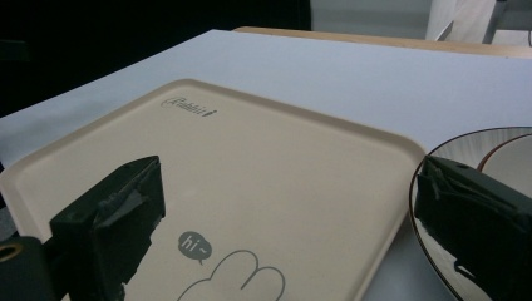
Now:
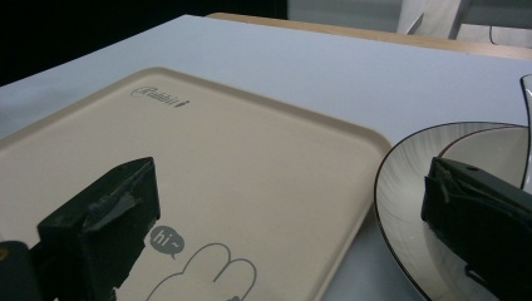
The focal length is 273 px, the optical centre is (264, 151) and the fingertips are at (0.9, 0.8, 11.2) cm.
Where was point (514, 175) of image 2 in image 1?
out of view
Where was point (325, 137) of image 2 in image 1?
[355, 144]
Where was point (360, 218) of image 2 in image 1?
[395, 228]
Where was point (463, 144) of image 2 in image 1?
[508, 150]
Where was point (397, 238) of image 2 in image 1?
[437, 251]
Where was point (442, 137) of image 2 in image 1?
[483, 143]
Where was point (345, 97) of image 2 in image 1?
[375, 104]
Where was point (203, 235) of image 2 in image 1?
[231, 241]
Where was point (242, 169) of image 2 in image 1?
[269, 177]
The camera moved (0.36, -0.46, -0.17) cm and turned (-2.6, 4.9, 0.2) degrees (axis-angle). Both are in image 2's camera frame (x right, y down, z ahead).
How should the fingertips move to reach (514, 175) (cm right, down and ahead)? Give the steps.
Same point in image 1: out of view, so can't triangulate
Depth ≈ 14.5 cm
Right of the camera = (x - centre x) · depth / focal length = (514 - 264) · 14.5 / 273 = 13.3 cm
Down from the camera = (y - centre y) · depth / focal length = (175 - 151) · 14.5 / 273 = 1.3 cm
Offset = (right, down, depth) - fingertips = (13.3, 1.3, 14.5) - (0.9, 0.8, 11.2) = (12.4, 0.5, 3.3) cm
Would the fingertips close on that exact spot? no
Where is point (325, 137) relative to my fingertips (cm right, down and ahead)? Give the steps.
Same point in image 1: (355, 144)
Lens distortion: small
Corrected for the turn = (355, 144) rotated by (2.6, -4.9, -0.2) degrees = (330, 132)
Parallax in x = 330 - 325 = 5 px, too small to triangulate
Depth ≈ 26.5 cm
Right of the camera = (x - centre x) · depth / focal length = (325 - 264) · 26.5 / 273 = 5.9 cm
Down from the camera = (y - centre y) · depth / focal length = (137 - 151) · 26.5 / 273 = -1.4 cm
Offset = (right, down, depth) - fingertips = (5.9, -1.4, 26.5) - (0.9, 0.8, 11.2) = (5.0, -2.2, 15.3) cm
Would the fingertips close on that exact spot? no
